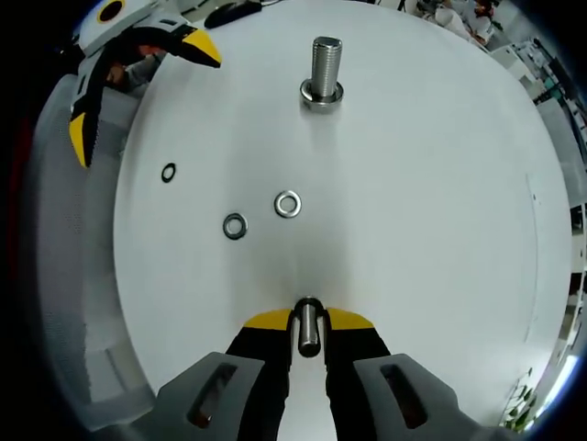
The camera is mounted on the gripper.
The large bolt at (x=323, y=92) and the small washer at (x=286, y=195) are 8.7 cm apart.
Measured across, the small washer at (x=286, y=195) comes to 1.9 cm.
